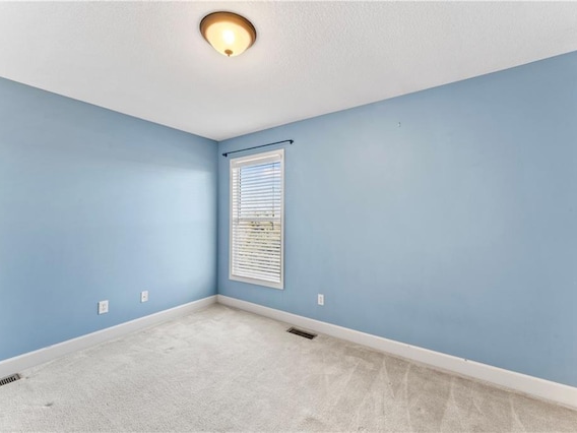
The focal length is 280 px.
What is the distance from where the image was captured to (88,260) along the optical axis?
2827 millimetres

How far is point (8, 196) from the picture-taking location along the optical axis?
2345 mm

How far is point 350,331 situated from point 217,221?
8.13 feet

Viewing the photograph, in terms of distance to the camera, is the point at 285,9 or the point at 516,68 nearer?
the point at 285,9

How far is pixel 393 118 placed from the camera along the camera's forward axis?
2703mm

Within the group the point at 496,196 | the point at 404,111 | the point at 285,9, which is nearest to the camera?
the point at 285,9

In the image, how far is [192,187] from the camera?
152 inches

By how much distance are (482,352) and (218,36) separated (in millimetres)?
3019

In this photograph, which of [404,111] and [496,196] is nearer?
[496,196]

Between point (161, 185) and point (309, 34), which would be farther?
point (161, 185)

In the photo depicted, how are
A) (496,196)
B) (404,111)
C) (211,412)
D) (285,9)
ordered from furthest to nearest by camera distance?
(404,111) → (496,196) → (211,412) → (285,9)

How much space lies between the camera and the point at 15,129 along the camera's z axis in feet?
7.82

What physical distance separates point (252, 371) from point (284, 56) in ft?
8.25

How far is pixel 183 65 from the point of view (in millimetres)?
2135

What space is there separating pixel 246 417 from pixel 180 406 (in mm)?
485

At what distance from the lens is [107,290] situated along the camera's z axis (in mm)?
2964

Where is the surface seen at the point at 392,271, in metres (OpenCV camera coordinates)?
(1.02, 0.54, 2.68)

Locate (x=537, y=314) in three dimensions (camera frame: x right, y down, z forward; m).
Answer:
(1.85, 0.73, 2.04)

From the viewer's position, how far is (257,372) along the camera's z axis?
231 centimetres

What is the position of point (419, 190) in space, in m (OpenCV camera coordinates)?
(1.21, -0.24, 2.56)

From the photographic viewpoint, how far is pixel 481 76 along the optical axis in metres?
2.27

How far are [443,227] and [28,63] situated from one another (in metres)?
3.60

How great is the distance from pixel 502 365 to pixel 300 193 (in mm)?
2418
